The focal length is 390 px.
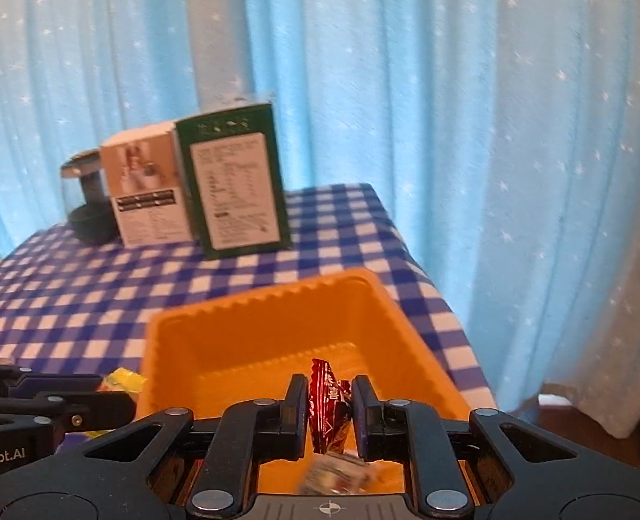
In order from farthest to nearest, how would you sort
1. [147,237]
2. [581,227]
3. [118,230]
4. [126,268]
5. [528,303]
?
[528,303]
[581,227]
[118,230]
[147,237]
[126,268]

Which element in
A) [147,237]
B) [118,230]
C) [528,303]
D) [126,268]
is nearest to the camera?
[126,268]

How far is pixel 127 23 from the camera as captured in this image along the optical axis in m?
0.72

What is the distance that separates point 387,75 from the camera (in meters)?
0.68

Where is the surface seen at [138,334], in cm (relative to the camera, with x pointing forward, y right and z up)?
(42.4, -21.0, -8.3)

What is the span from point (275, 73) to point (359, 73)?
0.20 meters

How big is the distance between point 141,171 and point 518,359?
37.05 inches

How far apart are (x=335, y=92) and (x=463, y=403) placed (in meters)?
0.63

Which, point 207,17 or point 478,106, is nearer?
point 207,17

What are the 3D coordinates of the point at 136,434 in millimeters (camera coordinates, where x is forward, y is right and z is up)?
(77, -41, -38)

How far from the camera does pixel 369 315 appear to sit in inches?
13.86

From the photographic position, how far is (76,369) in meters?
0.38

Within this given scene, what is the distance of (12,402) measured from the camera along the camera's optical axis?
0.11 metres

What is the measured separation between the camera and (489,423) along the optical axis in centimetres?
7.9

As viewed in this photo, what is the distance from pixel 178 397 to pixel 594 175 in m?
0.84

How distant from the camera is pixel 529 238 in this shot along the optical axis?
2.506 feet

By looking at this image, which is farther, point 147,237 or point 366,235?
point 147,237

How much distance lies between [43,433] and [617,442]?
1.40m

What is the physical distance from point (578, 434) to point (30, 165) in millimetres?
1891

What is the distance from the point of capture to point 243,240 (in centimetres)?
54.6

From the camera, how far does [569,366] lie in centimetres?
99.2

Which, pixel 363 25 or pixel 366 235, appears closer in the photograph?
pixel 366 235

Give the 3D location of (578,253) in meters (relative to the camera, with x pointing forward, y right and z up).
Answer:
(0.777, 0.588, 0.025)
